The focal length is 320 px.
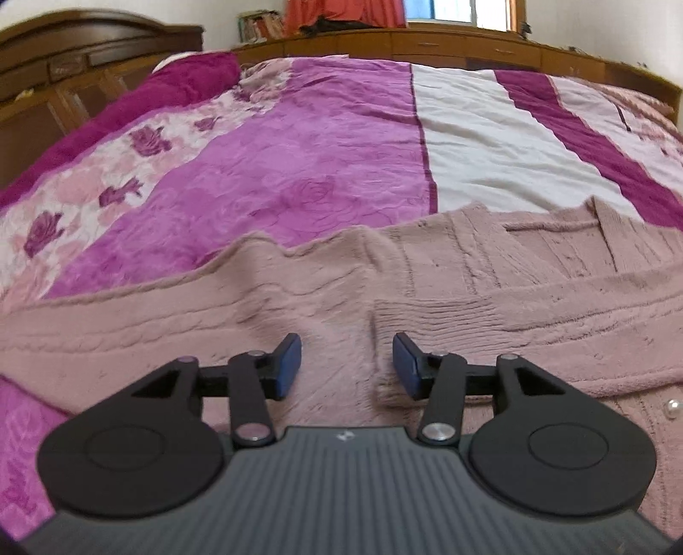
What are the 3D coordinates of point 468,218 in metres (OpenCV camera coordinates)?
(0.113, -0.040, 0.276)

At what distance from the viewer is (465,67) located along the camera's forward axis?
1861mm

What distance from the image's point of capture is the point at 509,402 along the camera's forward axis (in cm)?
6.5

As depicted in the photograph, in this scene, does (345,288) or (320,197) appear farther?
(320,197)

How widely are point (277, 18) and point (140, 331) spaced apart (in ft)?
8.859

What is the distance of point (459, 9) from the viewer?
2016 millimetres

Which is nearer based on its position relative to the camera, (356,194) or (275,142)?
(356,194)

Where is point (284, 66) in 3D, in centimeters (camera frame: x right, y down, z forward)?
(-23.0, -73.1, 100.7)

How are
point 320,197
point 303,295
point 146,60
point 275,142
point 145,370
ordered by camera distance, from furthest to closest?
point 146,60 > point 275,142 > point 320,197 > point 303,295 > point 145,370

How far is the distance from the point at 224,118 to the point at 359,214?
2.217ft

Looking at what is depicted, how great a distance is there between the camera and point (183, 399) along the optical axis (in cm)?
6.8

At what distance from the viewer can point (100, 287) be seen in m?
0.249

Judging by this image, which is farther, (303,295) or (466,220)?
(466,220)

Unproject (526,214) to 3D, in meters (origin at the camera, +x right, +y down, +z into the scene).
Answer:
(0.184, -0.049, 0.285)

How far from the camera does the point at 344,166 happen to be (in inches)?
16.50

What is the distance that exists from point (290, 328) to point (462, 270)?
0.437 feet

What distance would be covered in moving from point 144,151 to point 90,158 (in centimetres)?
13.3

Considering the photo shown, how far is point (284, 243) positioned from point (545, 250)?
0.773ft

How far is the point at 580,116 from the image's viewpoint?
2.079 feet

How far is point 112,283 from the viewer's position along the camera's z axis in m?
0.253

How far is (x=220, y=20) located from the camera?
171.9 centimetres

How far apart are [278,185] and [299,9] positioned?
2.394 m

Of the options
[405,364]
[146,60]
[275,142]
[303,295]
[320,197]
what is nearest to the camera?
[405,364]
